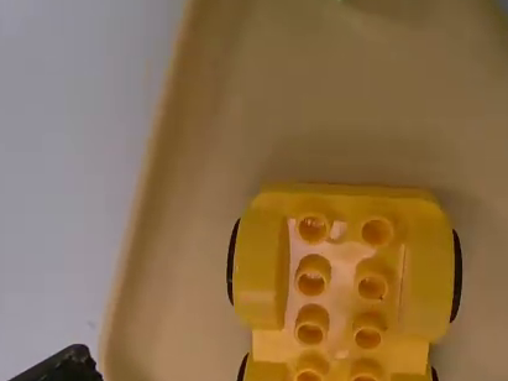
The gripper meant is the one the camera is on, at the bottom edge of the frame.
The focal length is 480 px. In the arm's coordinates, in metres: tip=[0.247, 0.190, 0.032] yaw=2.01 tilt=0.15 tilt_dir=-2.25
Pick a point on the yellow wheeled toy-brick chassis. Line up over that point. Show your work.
Yellow wheeled toy-brick chassis: pixel (339, 325)
Where the gripper would land: (323, 278)
Gap right in the image ≈ 0.004 m
Gap up in the image ≈ -0.016 m
Image right, in the arm's axes = (cos(yaw), sin(yaw)) = (cos(2.01), sin(2.01)) = (-0.425, 0.905)
Image up, in the arm's axes = (-sin(yaw), cos(yaw)) = (-0.905, -0.425)
Move = gap right × image right + gap up × image up = 0.004 × (-0.425, 0.905) + (-0.016) × (-0.905, -0.425) = (0.013, 0.010) m
New position = tip + move = (0.247, 0.190) + (0.013, 0.010) = (0.260, 0.200) m
Distance to move = √(0.013² + 0.010²) = 0.016 m
Already lined up (within 0.02 m)? 0.016 < 0.02, so yes
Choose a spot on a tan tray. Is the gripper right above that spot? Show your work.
Tan tray: pixel (376, 107)
Where the gripper would land: (323, 278)
Gap right in the image ≈ 0.015 m
Gap up in the image ≈ 0.043 m
Image right, in the arm's axes = (cos(yaw), sin(yaw)) = (cos(2.01), sin(2.01)) = (-0.425, 0.905)
Image up, in the arm's axes = (-sin(yaw), cos(yaw)) = (-0.905, -0.425)
Move = gap right × image right + gap up × image up = 0.015 × (-0.425, 0.905) + 0.043 × (-0.905, -0.425) = (-0.045, -0.005) m
New position = tip + move = (0.247, 0.190) + (-0.045, -0.005) = (0.202, 0.185) m
Distance to move = √((-0.045)² + (-0.005)²) = 0.045 m
Lined up (within 0.02 m)? 0.045 ≥ 0.02, so no
